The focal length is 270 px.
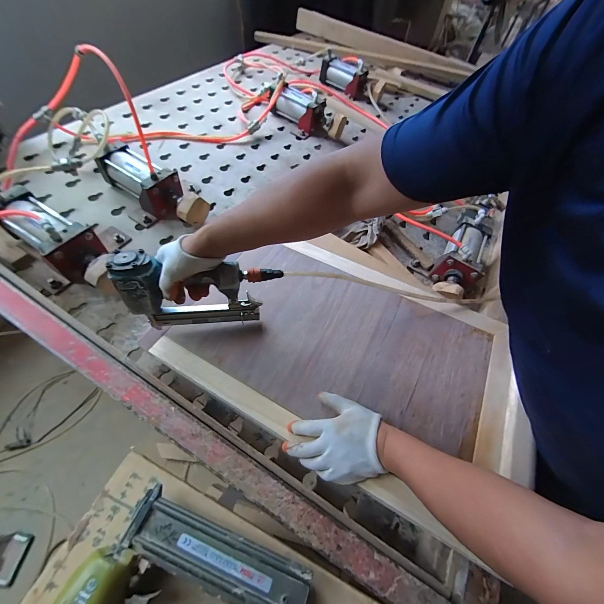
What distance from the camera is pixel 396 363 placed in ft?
1.70

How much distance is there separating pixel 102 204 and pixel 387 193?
0.82m

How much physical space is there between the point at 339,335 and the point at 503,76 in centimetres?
42.8

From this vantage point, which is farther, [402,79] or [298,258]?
[402,79]

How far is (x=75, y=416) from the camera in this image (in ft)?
3.73

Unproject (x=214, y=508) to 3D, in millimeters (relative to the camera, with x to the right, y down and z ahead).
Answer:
(-129, 305, 397)

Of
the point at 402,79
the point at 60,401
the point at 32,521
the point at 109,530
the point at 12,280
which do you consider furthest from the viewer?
the point at 402,79

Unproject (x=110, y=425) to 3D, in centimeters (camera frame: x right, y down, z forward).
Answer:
(-79.2, 51.1, 111.3)

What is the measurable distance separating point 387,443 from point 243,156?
96.9 cm

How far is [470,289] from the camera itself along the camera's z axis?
0.80 metres

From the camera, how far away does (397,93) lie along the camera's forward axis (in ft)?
4.54

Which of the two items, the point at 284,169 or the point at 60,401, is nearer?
the point at 284,169

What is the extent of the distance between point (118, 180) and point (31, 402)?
1121 mm

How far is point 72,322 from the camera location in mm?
495

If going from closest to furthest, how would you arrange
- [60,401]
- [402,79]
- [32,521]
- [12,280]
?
[12,280] → [32,521] → [60,401] → [402,79]

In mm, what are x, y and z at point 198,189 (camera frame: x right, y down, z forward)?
(-323, -348, 835)

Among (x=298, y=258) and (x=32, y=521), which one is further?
(x=32, y=521)

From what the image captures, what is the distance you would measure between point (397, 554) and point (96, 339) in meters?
0.60

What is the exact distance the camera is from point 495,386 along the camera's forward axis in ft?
1.61

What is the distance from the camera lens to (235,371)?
0.49 m

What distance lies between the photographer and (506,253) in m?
0.30

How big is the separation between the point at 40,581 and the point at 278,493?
32.1 centimetres

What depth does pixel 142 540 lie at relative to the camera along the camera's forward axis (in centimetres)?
34.6
